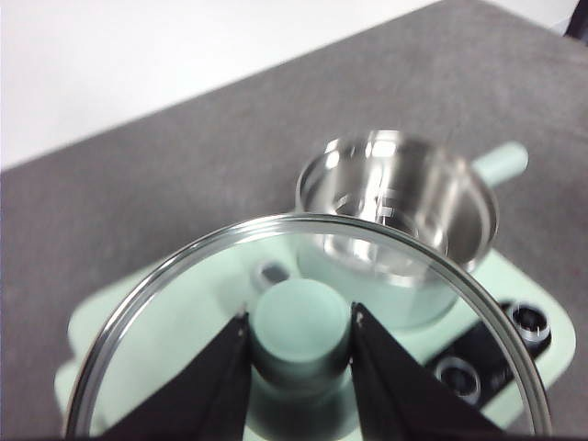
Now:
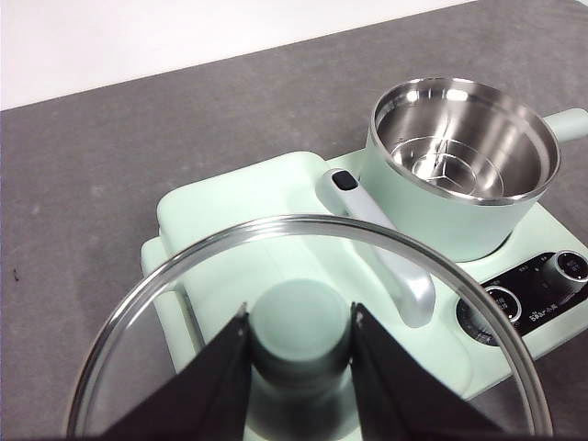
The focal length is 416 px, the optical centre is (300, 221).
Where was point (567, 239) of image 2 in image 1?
[523, 283]
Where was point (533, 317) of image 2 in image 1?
[494, 381]
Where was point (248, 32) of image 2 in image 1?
[165, 84]
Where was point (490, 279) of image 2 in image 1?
[446, 348]
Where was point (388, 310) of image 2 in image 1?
hidden
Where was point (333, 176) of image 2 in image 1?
[264, 272]
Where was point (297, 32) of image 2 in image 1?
[219, 76]
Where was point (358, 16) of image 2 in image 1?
[282, 50]
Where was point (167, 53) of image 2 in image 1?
[78, 120]
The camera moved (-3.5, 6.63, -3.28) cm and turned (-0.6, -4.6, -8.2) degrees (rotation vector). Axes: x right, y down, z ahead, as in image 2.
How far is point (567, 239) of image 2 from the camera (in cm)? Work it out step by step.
Same point in image 1: (523, 283)
Lens distortion: small
Without the rotation = (523, 283) rotated by (0.6, 4.6, 8.2) degrees = (556, 316)
Shift in y = 316 - 239 = 77 px
Pixels from centre = 316 - 221 = 95 px
Depth = (focal length × move down - pixels from centre × move ahead) / shift = (416 × 6.63 - 95 × (-3.28)) / 77 = (2758.08 - (-311.6)) / 77 = 3069.68 / 77 = 39.9 cm
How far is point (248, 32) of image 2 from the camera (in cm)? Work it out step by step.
Same point in image 1: (165, 84)
Lens distortion: small
Without the rotation = (165, 84) rotated by (0.6, 4.6, 8.2) degrees = (221, 67)
Shift in y = 67 - 32 = 35 px
Pixels from centre = 67 - 221 = -154 px
Depth = (focal length × move down - pixels from centre × move ahead) / shift = (416 × 6.63 - (-154) × (-3.28)) / 35 = (2758.08 - 505.12) / 35 = 2252.96 / 35 = 64.4 cm
